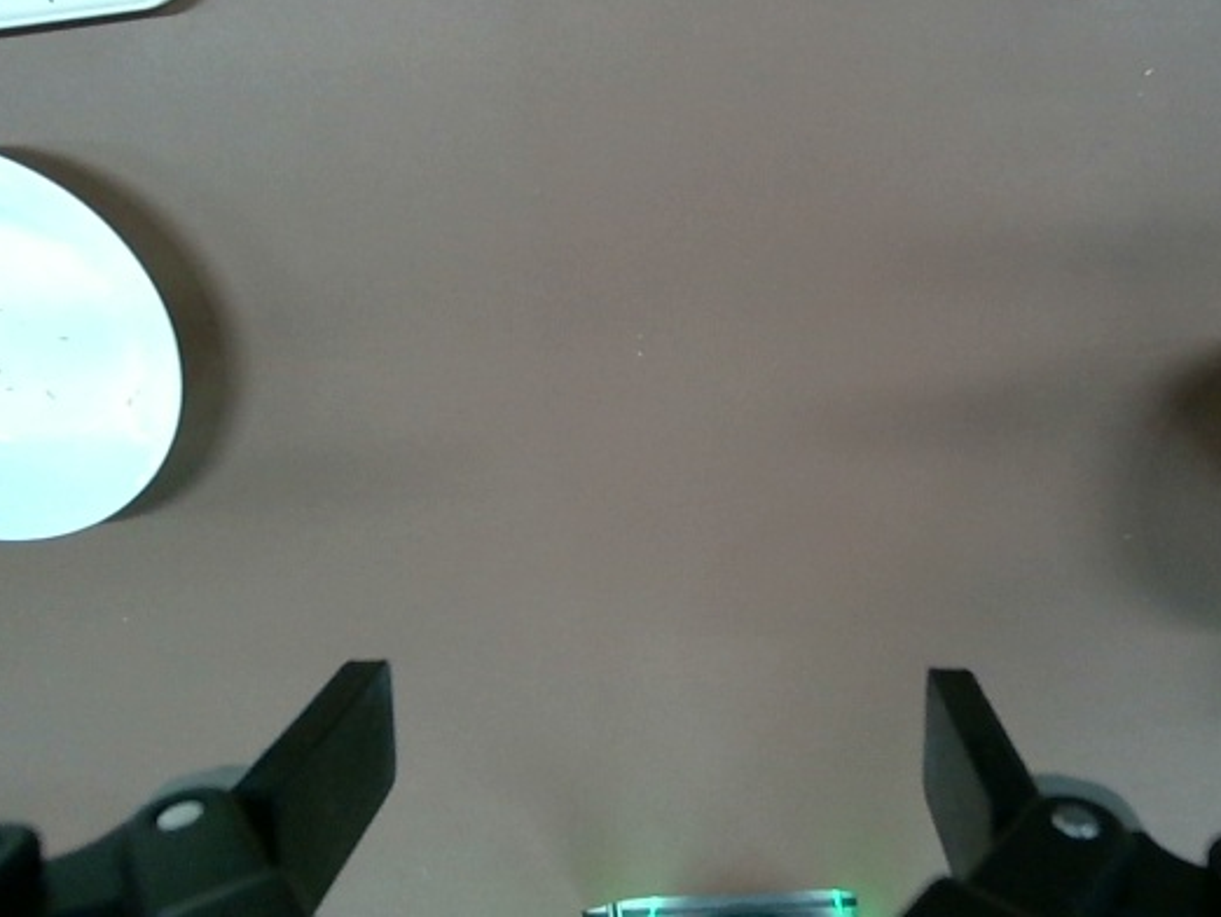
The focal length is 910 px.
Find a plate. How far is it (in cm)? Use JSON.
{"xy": [73, 333], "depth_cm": 50.9}
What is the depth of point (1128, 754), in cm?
61.1
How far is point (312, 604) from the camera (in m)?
0.57
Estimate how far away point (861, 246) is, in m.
0.50
